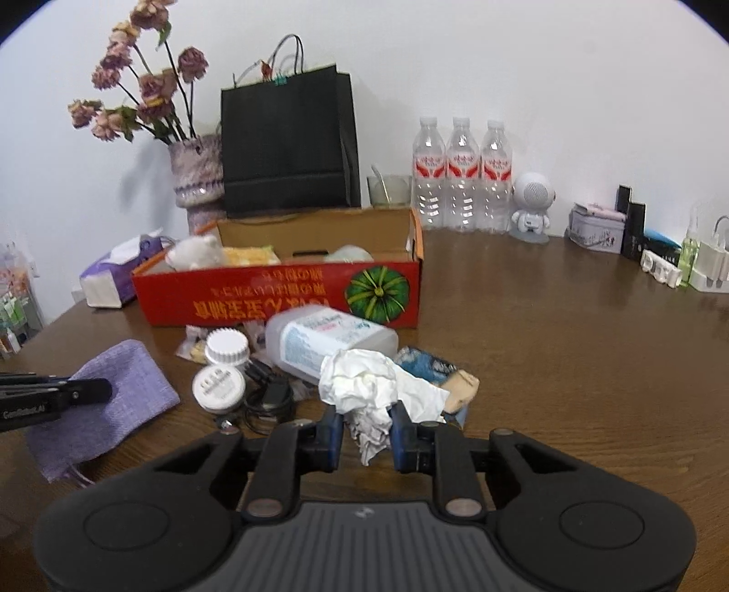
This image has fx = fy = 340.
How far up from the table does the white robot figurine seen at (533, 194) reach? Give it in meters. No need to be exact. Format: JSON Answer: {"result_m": 0.12}
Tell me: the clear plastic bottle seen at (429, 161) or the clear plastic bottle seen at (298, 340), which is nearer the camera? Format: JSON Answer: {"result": "clear plastic bottle seen at (298, 340)"}
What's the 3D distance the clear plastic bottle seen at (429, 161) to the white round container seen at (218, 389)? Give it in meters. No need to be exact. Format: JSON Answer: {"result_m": 0.52}
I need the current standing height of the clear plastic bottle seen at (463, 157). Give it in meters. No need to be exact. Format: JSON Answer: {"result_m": 0.21}
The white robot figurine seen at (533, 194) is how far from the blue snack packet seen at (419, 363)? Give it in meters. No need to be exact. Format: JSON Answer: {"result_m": 0.48}
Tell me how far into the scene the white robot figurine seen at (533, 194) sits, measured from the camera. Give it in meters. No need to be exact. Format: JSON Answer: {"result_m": 0.53}
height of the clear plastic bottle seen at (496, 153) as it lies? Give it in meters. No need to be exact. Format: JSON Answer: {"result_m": 0.20}
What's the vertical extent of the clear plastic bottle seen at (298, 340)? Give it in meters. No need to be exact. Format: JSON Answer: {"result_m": 0.05}
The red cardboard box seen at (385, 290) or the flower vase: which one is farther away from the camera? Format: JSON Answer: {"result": "flower vase"}
